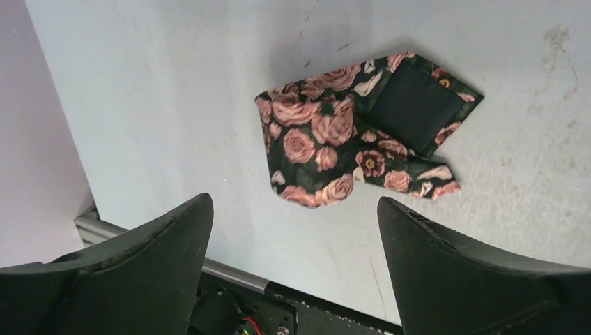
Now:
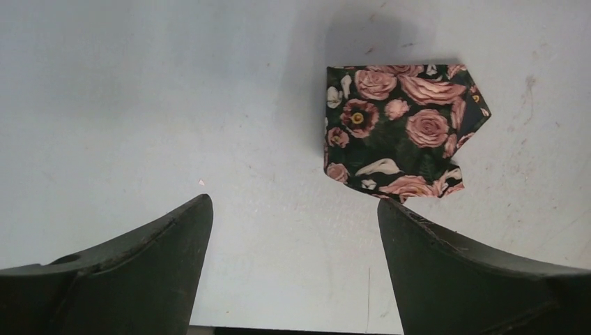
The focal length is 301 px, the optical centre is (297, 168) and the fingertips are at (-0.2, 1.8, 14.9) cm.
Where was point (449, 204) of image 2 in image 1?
[451, 206]
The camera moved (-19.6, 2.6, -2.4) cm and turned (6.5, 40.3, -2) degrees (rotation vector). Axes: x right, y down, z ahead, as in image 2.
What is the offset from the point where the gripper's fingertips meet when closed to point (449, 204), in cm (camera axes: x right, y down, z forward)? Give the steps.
Same point in image 1: (451, 206)
Lens distortion: small
With the camera's turn undone = (451, 206) rotated by (-6.5, -40.3, 2) degrees = (225, 239)
Parallax in x = 225 - 449 = -224 px
Pixels from centre = 225 - 297 = -72 px
Depth = (focal length × move right - pixels from centre × move ahead) / parallax = (301 × (-19.6) - (-72) × (-2.4)) / (-224) = (-5899.6 - 172.8) / (-224) = -6072.4 / (-224) = 27.1 cm
Right of the camera = (x - centre x) × depth / focal length = (449 - 297) × 27.1 / 301 = 13.7 cm
Down from the camera = (y - centre y) × depth / focal length = (204 - 168) × 27.1 / 301 = 3.2 cm
From the fingertips = (right, down, depth) - fingertips = (13.7, 3.2, 27.1) - (-0.2, 1.8, 14.9) = (13.9, 1.4, 12.2) cm
If I closed now, would that point be between the fingertips? no
